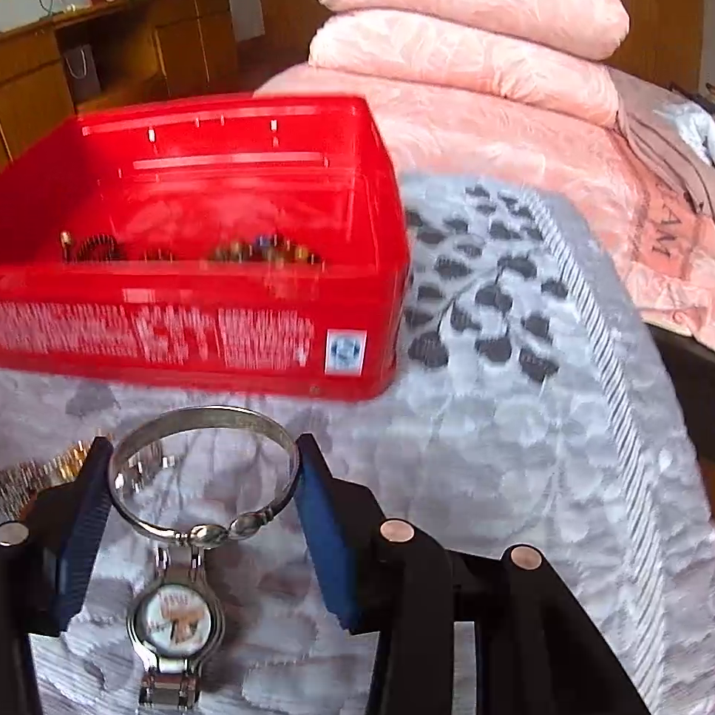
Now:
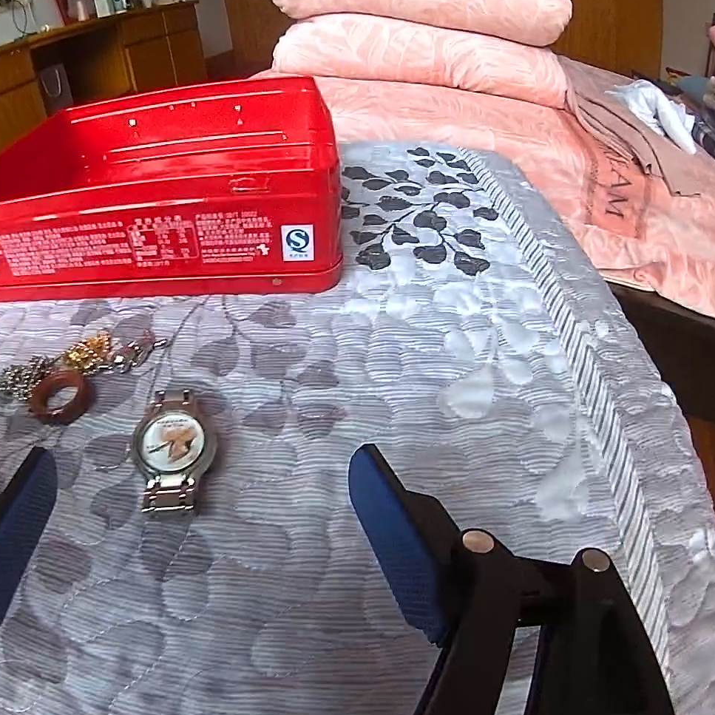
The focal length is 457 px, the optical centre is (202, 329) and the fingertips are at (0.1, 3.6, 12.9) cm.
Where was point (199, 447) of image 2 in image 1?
[205, 632]
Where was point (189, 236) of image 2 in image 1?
[210, 335]
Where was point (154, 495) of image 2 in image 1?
[151, 681]
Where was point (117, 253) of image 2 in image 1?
[120, 343]
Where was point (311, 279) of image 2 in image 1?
[356, 387]
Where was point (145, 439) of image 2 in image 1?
[144, 612]
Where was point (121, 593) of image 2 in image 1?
out of view
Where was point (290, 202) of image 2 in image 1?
[340, 307]
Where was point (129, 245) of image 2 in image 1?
[135, 336]
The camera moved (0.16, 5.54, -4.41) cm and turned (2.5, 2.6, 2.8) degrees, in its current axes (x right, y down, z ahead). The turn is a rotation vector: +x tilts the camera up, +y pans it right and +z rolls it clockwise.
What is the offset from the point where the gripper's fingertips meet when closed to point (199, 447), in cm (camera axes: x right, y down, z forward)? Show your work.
Match in image 1: (205, 632)
Lens distortion: too large to triangulate
Depth by eye ~ 15.6 cm
Right of the camera = (x - centre x) * depth / focal length = (199 - 202) * 15.6 / 457 = -0.1 cm
Down from the camera = (y - centre y) * depth / focal length = (447 - 329) * 15.6 / 457 = 4.0 cm
Offset = (right, down, depth) - fingertips = (-0.1, 4.0, 15.6) - (0.1, 3.6, 12.9) = (-0.2, 0.4, 2.7) cm
If I closed now, would that point be between the fingertips? no
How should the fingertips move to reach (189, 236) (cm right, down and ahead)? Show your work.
Match in image 1: (210, 335)
Lens distortion: small
With the camera's turn undone = (210, 335) rotated by (-2.5, -2.6, -2.8) degrees = (190, 355)
Shift in y = 355 - 236 = 119 px
Pixels from centre = 355 - 329 = 26 px
Depth = (focal length * move down - pixels from centre * move ahead) / shift = (457 * 5.54 - 26 * (-4.41)) / 119 = (2531.78 - (-114.66)) / 119 = 2646.44 / 119 = 22.2 cm
Right of the camera = (x - centre x) * depth / focal length = (189 - 202) * 22.2 / 457 = -0.6 cm
Down from the camera = (y - centre y) * depth / focal length = (236 - 329) * 22.2 / 457 = -4.5 cm
Offset = (right, down, depth) - fingertips = (-0.6, -4.5, 22.2) - (0.1, 3.6, 12.9) = (-0.7, -8.1, 9.3) cm
If I closed now, would that point be between the fingertips? no
